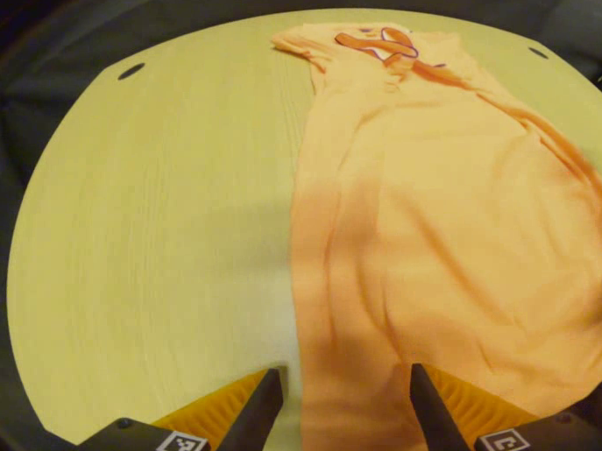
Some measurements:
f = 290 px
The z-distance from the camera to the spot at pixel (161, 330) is 7.0 in.
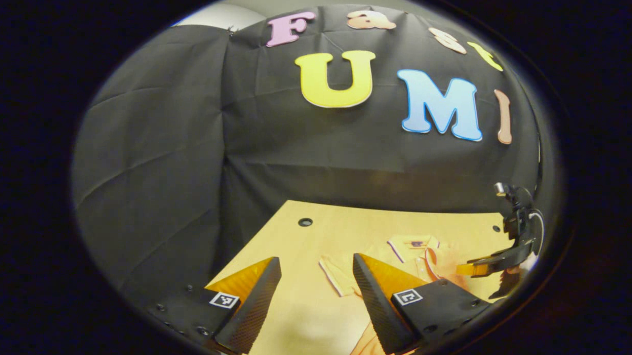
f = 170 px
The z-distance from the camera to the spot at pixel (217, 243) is 31.8 in.
